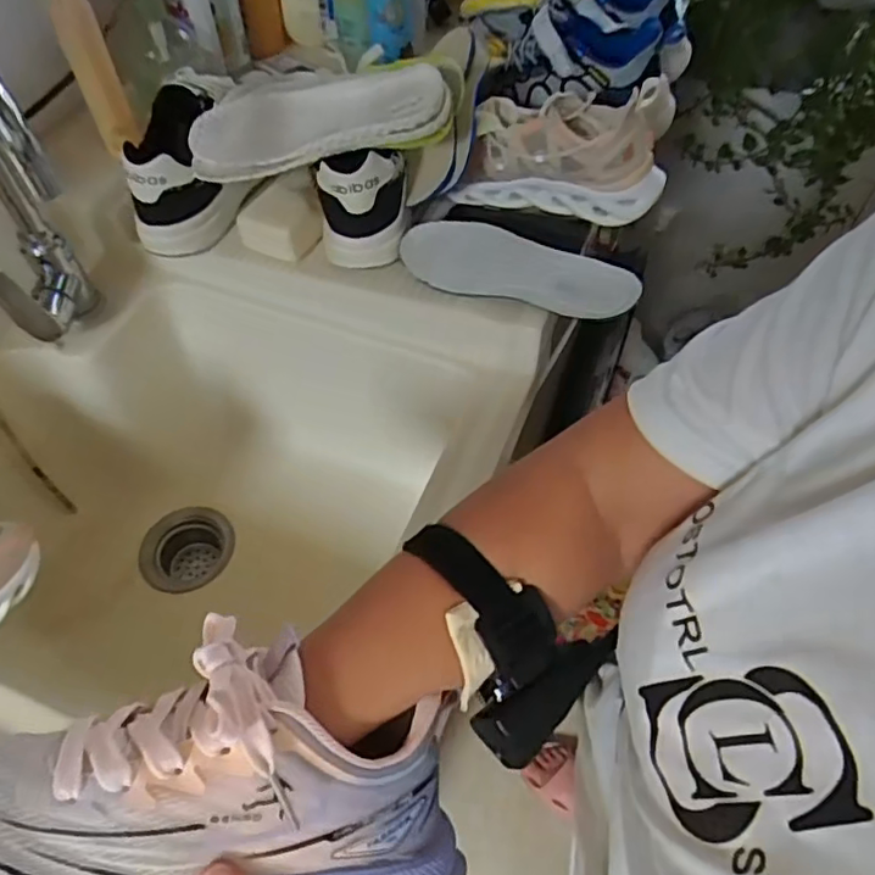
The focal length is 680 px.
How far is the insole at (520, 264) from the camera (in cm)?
63.4
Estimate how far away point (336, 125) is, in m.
0.589
